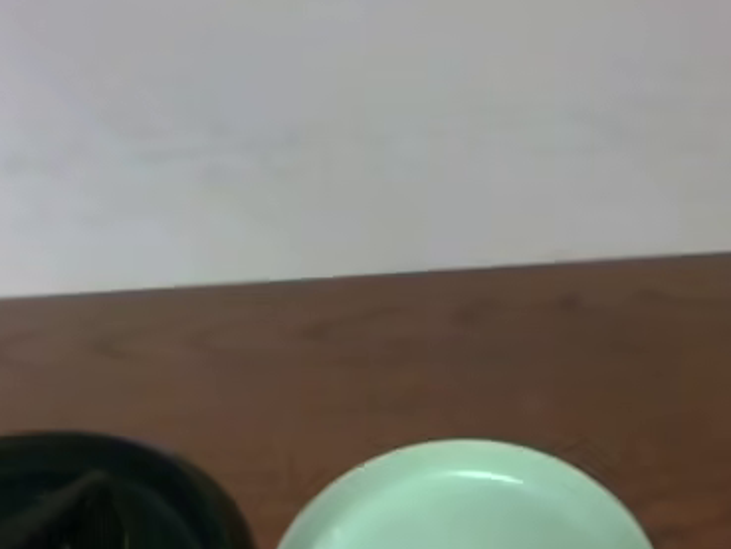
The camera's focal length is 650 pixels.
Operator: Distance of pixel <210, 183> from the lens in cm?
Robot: 62.4 cm
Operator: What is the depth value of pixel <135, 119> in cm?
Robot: 60.4 cm
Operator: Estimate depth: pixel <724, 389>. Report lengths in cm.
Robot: 42.3 cm
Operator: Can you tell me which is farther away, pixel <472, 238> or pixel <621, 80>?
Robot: Pixel <472, 238>
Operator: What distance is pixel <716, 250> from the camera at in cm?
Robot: 59.4 cm
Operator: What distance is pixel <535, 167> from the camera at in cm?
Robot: 57.9 cm
